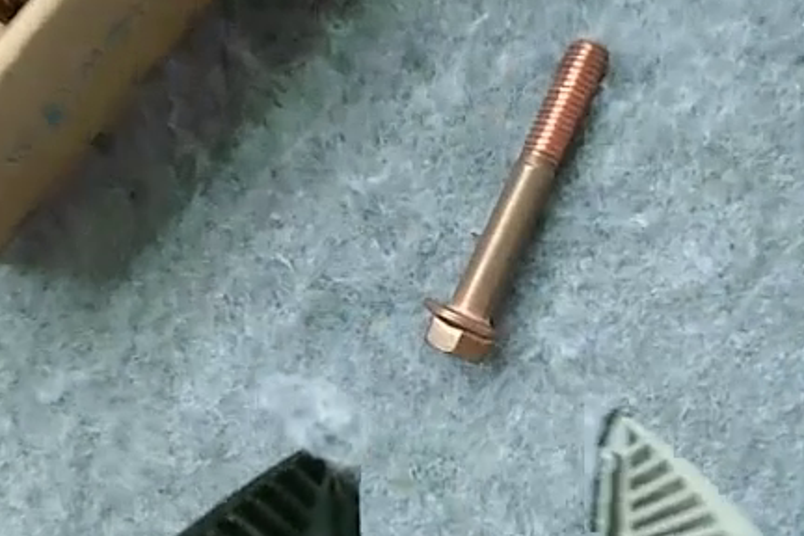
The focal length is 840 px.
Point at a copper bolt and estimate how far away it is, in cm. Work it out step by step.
Pixel: (516, 201)
Edge pixels: (449, 352), (580, 39)
Apparent span = √((580 − 449)² + (352 − 39)²) = 339 px
Real span ≈ 7.4 cm
Depth = focal length × real span ÷ apparent span = 840 × 7.4 ÷ 339 = 18.3 cm
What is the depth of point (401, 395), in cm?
20.0
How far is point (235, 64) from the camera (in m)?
0.195
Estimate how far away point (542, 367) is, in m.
0.195
